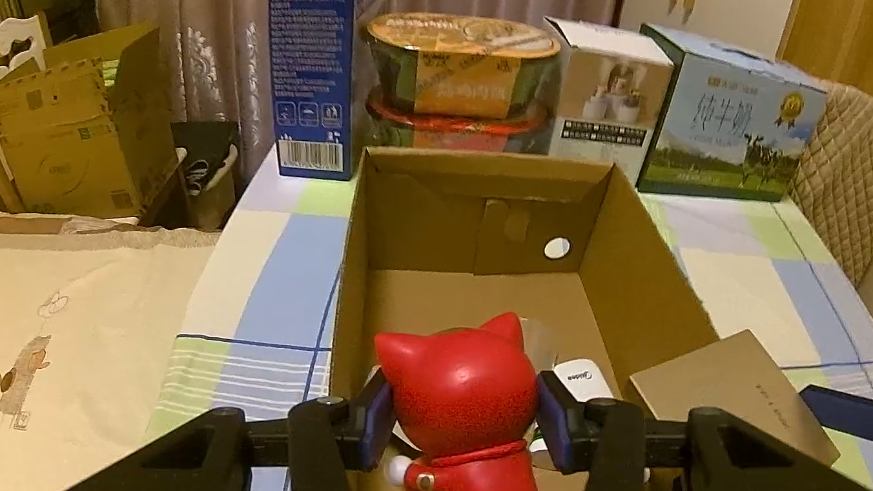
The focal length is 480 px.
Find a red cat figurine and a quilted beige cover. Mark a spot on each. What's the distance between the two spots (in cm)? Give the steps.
Red cat figurine: at (463, 385), depth ≈ 12.9 cm
Quilted beige cover: at (858, 161), depth ≈ 68.7 cm
Difference in the image plane ≈ 78.2 cm
Depth difference = 68.7 - 12.9 = 55.8 cm
Straight-line distance = √(difference in the image plane² + depth difference²) = √(78.2² + 55.8²) = 96.1 cm
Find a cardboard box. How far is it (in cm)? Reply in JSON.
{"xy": [739, 117], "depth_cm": 53.7}
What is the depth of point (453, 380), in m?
0.13
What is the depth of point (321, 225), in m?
0.48
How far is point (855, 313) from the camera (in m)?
0.48
